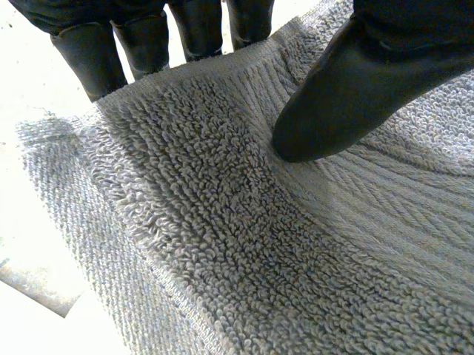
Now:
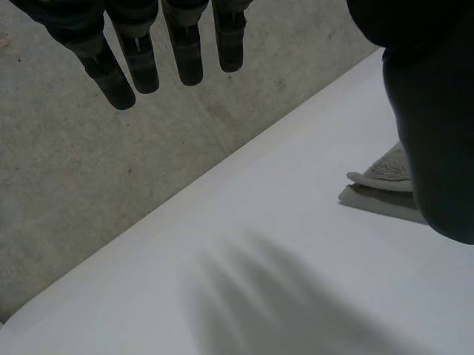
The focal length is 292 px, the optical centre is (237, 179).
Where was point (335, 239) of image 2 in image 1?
out of view
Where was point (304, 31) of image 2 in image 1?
out of view
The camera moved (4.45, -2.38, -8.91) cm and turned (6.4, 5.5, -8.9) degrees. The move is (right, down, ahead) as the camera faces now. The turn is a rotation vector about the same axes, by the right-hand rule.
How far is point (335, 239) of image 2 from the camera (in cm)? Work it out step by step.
In image 1: out of view, so can't triangulate
Depth by eye ≈ 23.8 cm
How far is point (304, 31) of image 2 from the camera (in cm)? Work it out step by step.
In image 1: out of view, so can't triangulate
Depth by eye ≈ 74.1 cm
